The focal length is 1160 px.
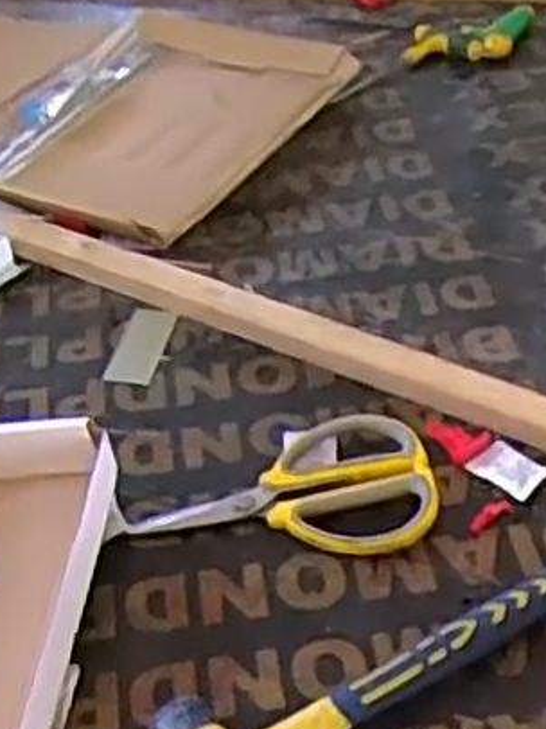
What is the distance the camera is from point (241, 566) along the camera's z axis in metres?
0.591

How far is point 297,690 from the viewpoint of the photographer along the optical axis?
533 mm

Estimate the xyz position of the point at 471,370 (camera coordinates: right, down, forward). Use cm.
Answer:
(11.4, 0.4, 66.3)

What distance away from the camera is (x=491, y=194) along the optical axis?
83.8 centimetres

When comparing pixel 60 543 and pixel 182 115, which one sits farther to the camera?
pixel 182 115

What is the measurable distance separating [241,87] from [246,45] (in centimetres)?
7.2

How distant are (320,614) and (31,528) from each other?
0.157 m

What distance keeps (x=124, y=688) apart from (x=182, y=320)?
268 millimetres

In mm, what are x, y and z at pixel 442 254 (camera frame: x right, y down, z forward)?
(115, -75, 787)

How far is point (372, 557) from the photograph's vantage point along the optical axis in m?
0.583

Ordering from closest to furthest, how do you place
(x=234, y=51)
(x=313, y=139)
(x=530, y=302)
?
(x=530, y=302), (x=313, y=139), (x=234, y=51)

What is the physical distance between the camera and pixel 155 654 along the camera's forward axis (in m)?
0.548

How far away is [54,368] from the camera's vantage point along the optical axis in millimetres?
719

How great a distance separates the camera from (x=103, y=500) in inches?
23.49

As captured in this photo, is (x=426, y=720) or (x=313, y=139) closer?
(x=426, y=720)

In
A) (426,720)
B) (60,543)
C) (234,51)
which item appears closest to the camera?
(426,720)

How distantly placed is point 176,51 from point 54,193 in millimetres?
285

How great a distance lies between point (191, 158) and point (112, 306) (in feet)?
0.532

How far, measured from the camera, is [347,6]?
1092mm

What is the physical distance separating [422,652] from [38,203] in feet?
1.445

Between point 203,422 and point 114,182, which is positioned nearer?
point 203,422

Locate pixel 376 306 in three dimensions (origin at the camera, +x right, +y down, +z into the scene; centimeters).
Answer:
(6.6, -3.7, 74.5)

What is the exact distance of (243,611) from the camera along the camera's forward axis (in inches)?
22.29
